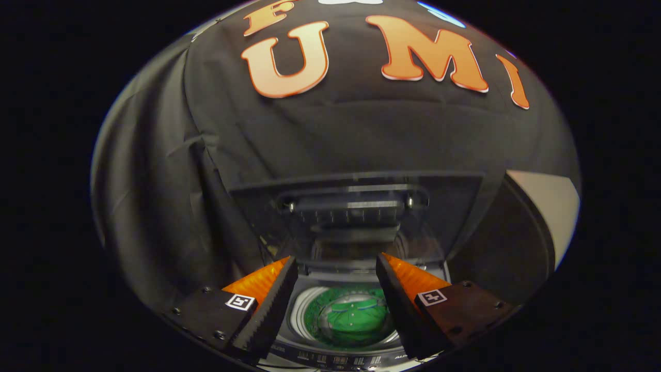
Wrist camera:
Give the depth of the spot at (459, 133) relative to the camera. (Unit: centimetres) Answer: 39.4cm
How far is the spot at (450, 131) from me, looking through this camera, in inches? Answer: 15.8in
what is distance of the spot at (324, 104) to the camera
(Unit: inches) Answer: 17.2in
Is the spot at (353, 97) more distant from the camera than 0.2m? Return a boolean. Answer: true
